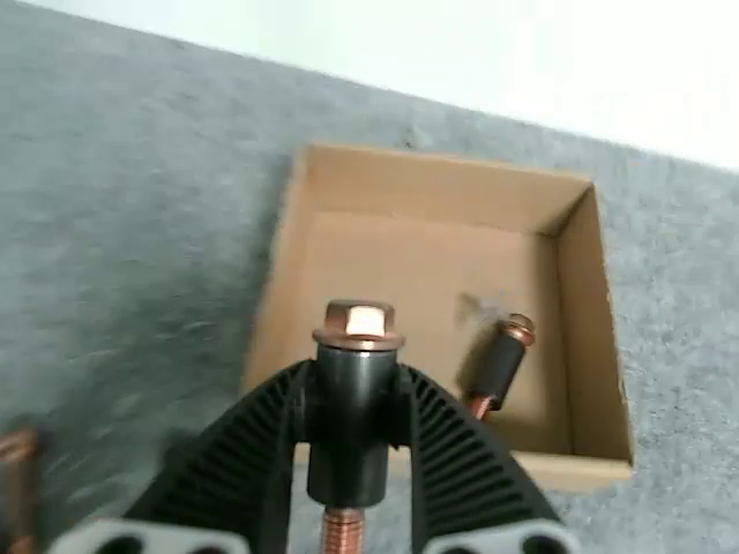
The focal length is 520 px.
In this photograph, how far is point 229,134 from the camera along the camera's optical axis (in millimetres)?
347

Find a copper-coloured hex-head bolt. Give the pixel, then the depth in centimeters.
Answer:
(358, 322), 11.7 centimeters

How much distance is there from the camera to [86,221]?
30.3 centimetres

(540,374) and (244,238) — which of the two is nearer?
(540,374)

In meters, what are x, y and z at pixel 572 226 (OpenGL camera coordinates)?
(0.109, 0.029, -0.300)

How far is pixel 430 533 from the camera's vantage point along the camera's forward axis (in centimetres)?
7.8

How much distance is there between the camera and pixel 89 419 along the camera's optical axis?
24.6 centimetres

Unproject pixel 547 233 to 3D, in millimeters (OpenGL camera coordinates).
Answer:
(100, 26, -317)

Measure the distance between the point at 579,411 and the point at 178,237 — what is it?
236mm

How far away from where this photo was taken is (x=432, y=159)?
10.83 inches

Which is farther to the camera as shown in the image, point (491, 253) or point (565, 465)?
point (491, 253)

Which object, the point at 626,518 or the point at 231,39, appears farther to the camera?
the point at 231,39

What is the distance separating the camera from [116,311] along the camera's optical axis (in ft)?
0.90

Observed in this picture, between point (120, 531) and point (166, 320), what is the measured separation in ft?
0.72

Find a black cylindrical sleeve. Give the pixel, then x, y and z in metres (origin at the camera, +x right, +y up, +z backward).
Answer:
(346, 429), at (-0.008, -0.034, -0.115)

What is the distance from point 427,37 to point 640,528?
0.30 metres

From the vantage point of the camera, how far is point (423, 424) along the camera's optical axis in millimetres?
103

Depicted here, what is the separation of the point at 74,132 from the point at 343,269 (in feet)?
0.66

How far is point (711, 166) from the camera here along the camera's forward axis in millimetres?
357
